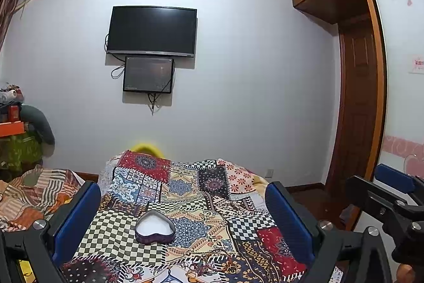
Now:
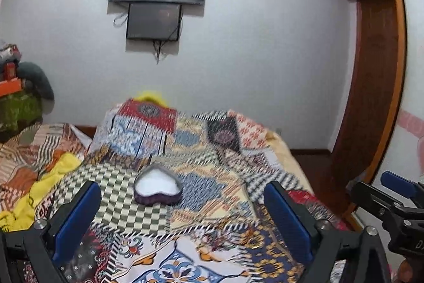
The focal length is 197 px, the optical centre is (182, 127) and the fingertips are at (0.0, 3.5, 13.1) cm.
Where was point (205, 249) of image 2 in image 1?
[192, 274]
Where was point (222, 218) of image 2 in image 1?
[207, 252]
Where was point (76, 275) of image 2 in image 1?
out of view
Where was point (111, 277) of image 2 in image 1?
out of view
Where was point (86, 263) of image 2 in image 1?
out of view
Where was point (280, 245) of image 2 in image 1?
[255, 270]
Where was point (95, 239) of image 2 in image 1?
[106, 268]
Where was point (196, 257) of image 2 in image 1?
[185, 280]
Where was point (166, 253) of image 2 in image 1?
[162, 277]
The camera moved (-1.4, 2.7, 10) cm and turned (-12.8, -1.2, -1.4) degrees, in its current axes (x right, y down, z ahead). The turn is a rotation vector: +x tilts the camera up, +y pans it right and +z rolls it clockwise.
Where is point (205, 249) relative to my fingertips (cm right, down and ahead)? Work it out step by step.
Match in image 1: (192, 274)
Lens distortion: too large to triangulate
Estimated depth ≈ 25.1 cm
Right of the camera ≈ 3.4 cm
Down from the camera ≈ 18.2 cm
From the fingertips = (right, down, depth) - fingertips = (3.4, 18.2, 25.1) - (0.0, 3.5, 13.1) = (3.4, 14.7, 12.0) cm
Would the fingertips close on that exact spot? no
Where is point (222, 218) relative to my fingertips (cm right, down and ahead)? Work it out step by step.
Match in image 1: (207, 252)
Lens distortion: too large to triangulate
Estimated depth ≈ 31.4 cm
Right of the camera ≈ 7.1 cm
Down from the camera ≈ 16.1 cm
From the fingertips = (right, down, depth) - fingertips = (7.1, 16.1, 31.4) - (0.0, 3.5, 13.1) = (7.1, 12.6, 18.3) cm
Would the fingertips close on that exact spot? no
